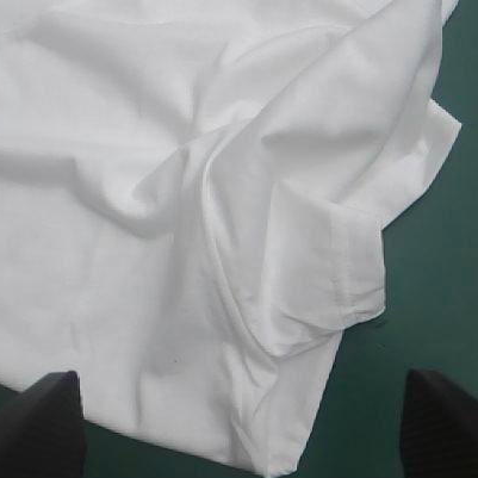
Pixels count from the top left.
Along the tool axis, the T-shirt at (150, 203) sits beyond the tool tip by 20 cm.
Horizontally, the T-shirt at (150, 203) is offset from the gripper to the left.
